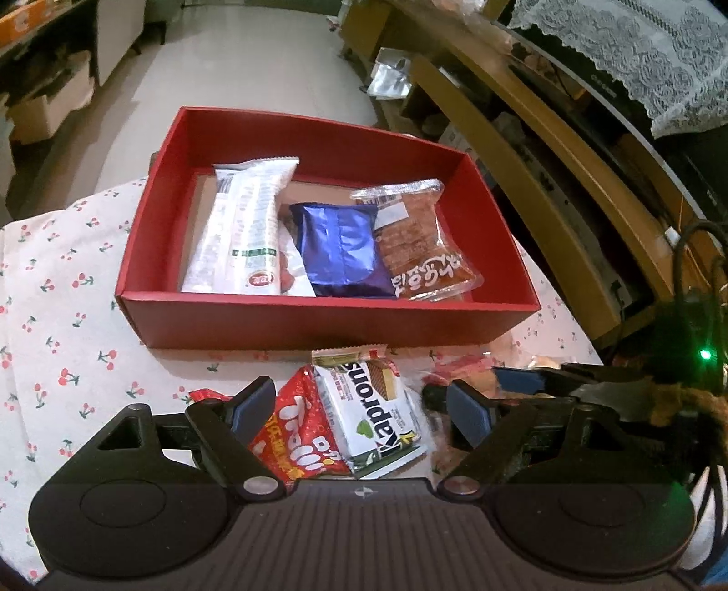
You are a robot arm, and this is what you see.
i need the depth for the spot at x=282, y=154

Approximately 11.2 in.

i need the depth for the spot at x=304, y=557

Approximately 1.6 in.

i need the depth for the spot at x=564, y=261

Approximately 15.5 in.

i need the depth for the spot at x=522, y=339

Approximately 12.3 in.

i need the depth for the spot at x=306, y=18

Approximately 60.4 in.

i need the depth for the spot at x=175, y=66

Approximately 33.7 in.

